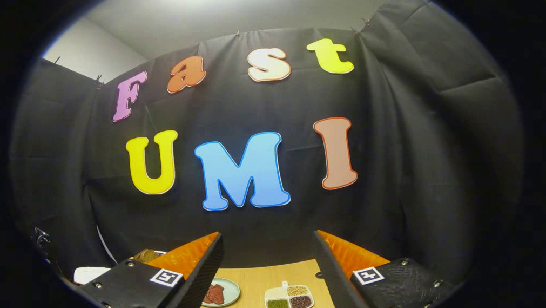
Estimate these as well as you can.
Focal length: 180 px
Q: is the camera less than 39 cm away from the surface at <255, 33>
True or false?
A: false
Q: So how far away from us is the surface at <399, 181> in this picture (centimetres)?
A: Roughly 54.9 cm.
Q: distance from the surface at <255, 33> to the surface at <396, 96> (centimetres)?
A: My estimate is 79.8 cm.
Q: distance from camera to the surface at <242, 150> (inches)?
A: About 24.7 in from the camera.
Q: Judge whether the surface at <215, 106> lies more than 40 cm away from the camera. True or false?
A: true
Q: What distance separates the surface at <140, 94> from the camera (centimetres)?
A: It's 65.5 cm away.
